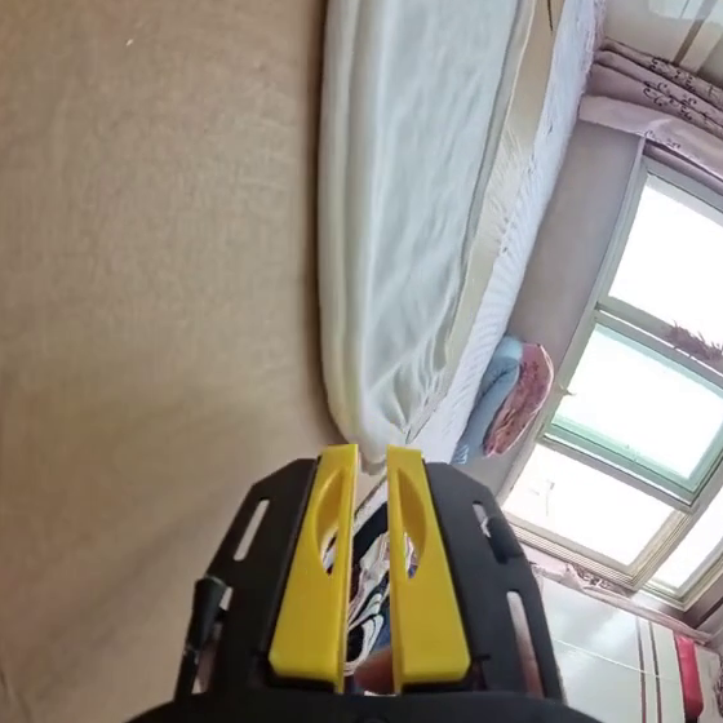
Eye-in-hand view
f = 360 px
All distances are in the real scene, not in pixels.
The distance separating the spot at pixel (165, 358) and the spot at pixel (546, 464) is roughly 12 ft.
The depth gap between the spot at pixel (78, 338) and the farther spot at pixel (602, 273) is 7 ft.
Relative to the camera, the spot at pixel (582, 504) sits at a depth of 10 ft.
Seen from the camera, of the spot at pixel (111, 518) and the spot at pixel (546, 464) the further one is the spot at pixel (546, 464).
